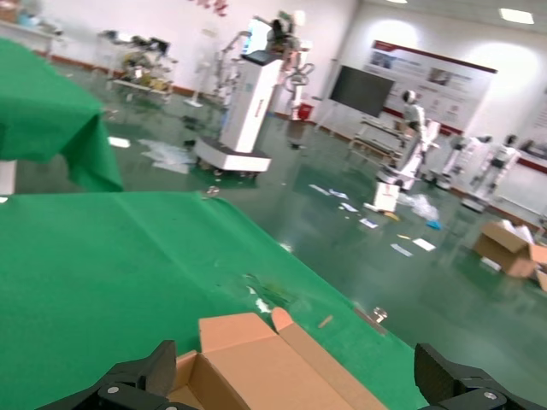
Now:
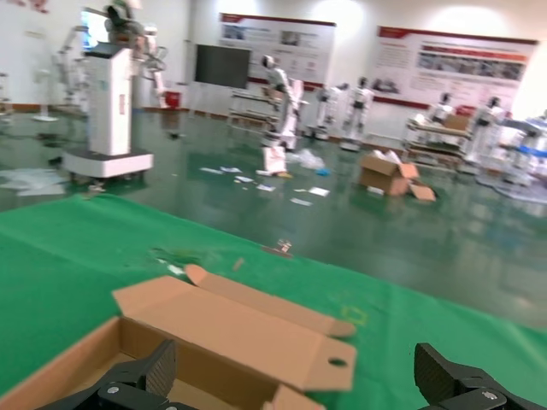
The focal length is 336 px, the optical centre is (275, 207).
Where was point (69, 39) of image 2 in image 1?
[233, 41]
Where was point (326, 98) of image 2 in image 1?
[460, 147]
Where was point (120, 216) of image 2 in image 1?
[228, 227]
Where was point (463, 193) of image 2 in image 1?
out of view
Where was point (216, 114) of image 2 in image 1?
[340, 134]
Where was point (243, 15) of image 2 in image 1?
[396, 45]
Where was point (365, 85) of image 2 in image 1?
[512, 144]
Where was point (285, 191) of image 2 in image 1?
[385, 230]
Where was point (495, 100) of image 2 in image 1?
out of view
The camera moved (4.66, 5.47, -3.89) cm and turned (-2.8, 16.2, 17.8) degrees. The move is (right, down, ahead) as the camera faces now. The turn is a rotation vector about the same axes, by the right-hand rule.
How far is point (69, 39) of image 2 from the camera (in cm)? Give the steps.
Match in image 1: (233, 41)
Lens distortion: small
Without the rotation = (233, 41) rotated by (2.8, -16.2, -17.8) degrees = (69, 41)
Disparity in y = 41 - 39 = 2 px, too small to triangulate
Estimated depth ≈ 502.4 cm
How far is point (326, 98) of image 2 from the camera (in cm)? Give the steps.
Match in image 1: (460, 147)
Lens distortion: small
Without the rotation = (460, 147) rotated by (2.8, -16.2, -17.8) degrees = (327, 101)
Disparity in y = 101 - 98 = 3 px, too small to triangulate
Estimated depth ≈ 622.5 cm
